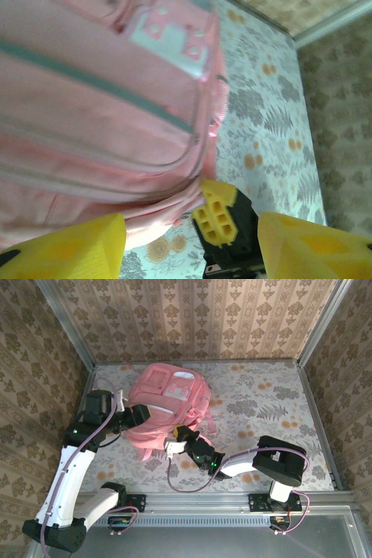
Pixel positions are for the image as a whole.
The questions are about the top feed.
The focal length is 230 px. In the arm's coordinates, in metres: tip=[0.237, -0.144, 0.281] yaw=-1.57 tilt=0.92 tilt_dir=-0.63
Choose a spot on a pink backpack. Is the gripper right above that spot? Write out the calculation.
Pink backpack: pixel (99, 104)
Going straight down, the gripper lands at: (100, 210)
Error right in the image ≈ -0.010 m
Error up in the image ≈ 0.093 m
Image right, in the arm's axes = (cos(yaw), sin(yaw)) = (cos(-1.57), sin(-1.57)) = (0.001, -1.000)
Image up, in the arm's axes = (-sin(yaw), cos(yaw)) = (1.000, 0.001)
Move = error right · image right + error up · image up = -0.010 · (0.001, -1.000) + 0.093 · (1.000, 0.001) = (0.093, 0.010) m
Goal = tip + move = (0.237, -0.144) + (0.093, 0.010) = (0.330, -0.134) m
Distance to move = √(0.093² + 0.010²) = 0.094 m
Lined up (within 0.02 m)? 0.094 ≥ 0.02, so no
